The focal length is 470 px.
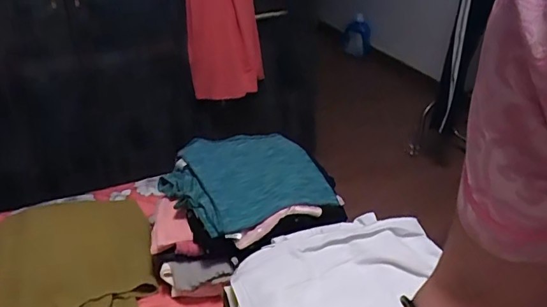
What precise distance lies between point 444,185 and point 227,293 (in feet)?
4.497

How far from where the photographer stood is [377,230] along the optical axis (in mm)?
705

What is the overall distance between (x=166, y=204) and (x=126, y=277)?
0.581 ft

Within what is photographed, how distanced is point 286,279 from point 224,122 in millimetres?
760

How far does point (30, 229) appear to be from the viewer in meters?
0.807

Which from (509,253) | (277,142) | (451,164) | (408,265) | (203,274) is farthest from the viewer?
(451,164)

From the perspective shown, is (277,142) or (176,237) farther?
(277,142)

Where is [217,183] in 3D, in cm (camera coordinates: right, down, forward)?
(-9.6, 5.2, 79.7)

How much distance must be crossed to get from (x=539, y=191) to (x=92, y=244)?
0.768 metres

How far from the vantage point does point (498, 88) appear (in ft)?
0.957

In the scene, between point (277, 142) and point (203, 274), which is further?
point (277, 142)

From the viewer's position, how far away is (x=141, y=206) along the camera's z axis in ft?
3.160

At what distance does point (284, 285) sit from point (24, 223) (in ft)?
1.558

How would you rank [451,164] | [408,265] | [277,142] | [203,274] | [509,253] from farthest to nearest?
[451,164] → [277,142] → [203,274] → [408,265] → [509,253]

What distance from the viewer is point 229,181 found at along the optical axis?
2.648 feet

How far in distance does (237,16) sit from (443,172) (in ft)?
3.546

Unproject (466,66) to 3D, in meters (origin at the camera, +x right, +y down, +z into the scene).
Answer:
(0.661, -0.297, 1.600)

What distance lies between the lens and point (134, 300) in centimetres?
78.3

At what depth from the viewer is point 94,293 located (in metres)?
0.854

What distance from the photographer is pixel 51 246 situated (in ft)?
2.704

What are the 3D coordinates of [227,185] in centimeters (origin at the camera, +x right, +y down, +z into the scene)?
(-7.9, 5.4, 79.9)

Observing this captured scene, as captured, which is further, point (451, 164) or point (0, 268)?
point (451, 164)

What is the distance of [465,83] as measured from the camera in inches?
66.66
